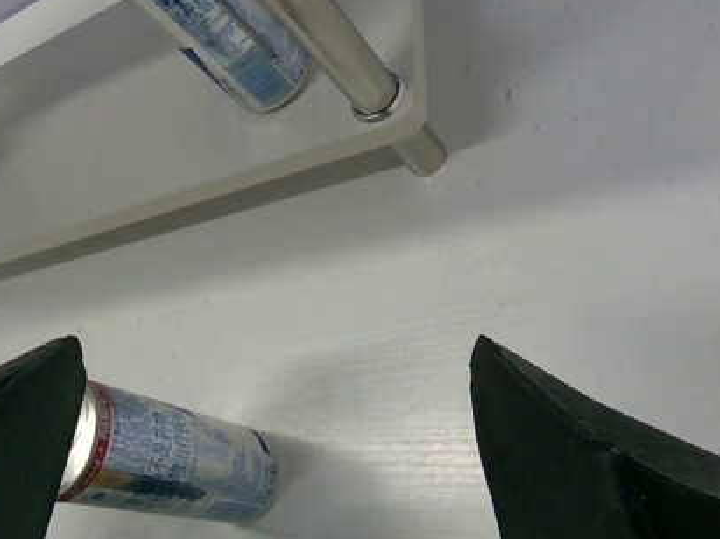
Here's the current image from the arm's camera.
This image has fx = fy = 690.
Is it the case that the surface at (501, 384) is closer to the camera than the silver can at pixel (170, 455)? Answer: Yes
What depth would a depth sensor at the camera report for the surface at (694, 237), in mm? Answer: 317 mm
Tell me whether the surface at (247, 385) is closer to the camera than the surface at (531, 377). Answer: No
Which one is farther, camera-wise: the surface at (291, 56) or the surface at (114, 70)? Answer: The surface at (114, 70)
